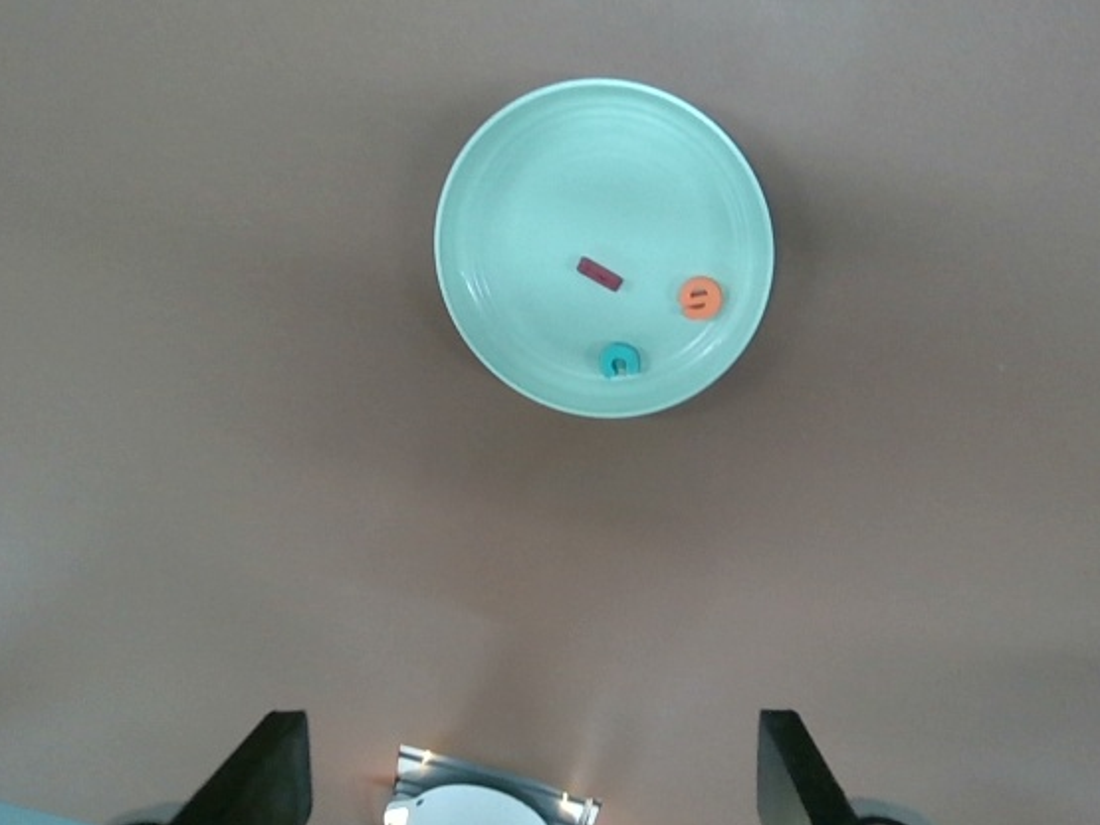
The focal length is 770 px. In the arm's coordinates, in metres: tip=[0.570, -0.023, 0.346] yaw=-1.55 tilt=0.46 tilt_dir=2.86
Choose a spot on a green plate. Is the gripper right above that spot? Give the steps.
Green plate: pixel (607, 171)
Going straight down, the gripper lands at: (647, 255)
Offset right in the picture ~ -0.024 m
Offset up in the picture ~ 0.048 m
Picture right, in the arm's axes = (cos(yaw), sin(yaw)) = (cos(-1.55), sin(-1.55)) = (0.021, -1.000)
Picture up, in the arm's axes = (-sin(yaw), cos(yaw)) = (1.000, 0.021)
Move = offset right * picture right + offset up * picture up = -0.024 * (0.021, -1.000) + 0.048 * (1.000, 0.021) = (0.047, 0.025) m
New position = tip + move = (0.570, -0.023) + (0.047, 0.025) = (0.617, 0.002) m
Length of the move = sqrt(0.047**2 + 0.025**2) = 0.053 m
Lined up (within 0.02 m)? 0.053 >= 0.02, so no
